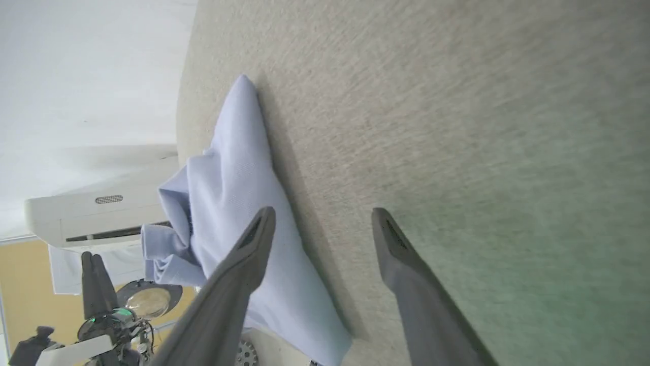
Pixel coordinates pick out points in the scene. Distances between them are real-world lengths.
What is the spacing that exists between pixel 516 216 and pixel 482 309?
37mm

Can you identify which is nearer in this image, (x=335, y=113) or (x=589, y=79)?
(x=589, y=79)

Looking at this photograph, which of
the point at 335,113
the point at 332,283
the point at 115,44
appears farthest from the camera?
the point at 115,44

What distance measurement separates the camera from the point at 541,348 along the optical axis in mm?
76

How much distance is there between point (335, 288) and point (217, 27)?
0.921 feet

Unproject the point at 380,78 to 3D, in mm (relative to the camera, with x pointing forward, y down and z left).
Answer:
(103, -43, -24)

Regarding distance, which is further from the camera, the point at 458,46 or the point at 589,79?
the point at 458,46

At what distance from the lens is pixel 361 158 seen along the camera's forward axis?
0.119m

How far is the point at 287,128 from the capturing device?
0.166 m

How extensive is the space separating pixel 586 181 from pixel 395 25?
0.258 ft

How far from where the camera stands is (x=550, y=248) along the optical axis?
0.070 m

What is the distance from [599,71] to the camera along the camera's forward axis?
0.056 m

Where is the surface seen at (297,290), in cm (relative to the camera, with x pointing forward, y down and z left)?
(14.6, 6.4, 1.5)

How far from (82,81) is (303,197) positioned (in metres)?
0.784

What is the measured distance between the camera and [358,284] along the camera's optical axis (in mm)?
138

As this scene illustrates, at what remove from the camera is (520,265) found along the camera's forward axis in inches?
3.04

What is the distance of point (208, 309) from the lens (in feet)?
0.202

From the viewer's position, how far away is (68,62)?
1.770ft

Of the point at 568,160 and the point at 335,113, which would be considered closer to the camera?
the point at 568,160

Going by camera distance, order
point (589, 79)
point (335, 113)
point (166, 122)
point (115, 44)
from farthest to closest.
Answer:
point (166, 122) → point (115, 44) → point (335, 113) → point (589, 79)

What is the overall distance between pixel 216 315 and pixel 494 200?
0.088m

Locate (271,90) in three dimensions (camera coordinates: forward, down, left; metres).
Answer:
(0.176, -0.064, 0.036)
